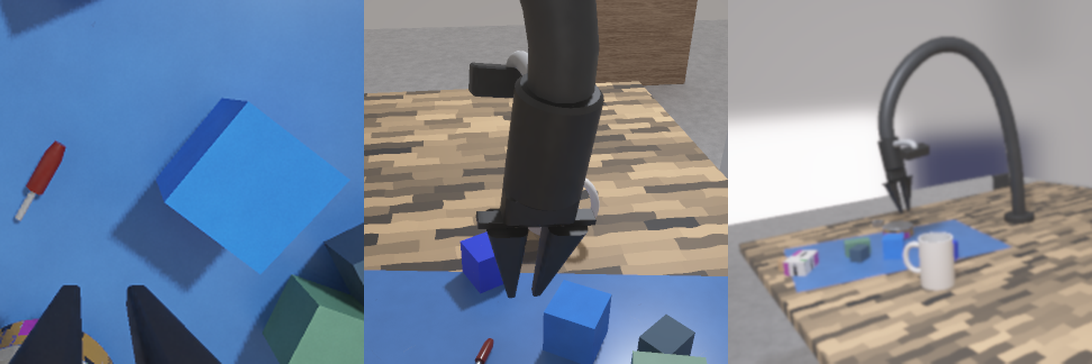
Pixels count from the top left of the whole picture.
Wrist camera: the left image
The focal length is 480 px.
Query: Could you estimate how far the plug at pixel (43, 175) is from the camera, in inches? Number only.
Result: 8.8
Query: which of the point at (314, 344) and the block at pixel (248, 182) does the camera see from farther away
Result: point at (314, 344)
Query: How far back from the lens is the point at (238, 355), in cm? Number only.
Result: 26.6
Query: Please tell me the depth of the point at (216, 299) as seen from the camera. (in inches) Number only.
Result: 10.2
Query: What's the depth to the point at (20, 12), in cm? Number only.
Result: 21.8
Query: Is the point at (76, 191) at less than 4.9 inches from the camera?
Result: no
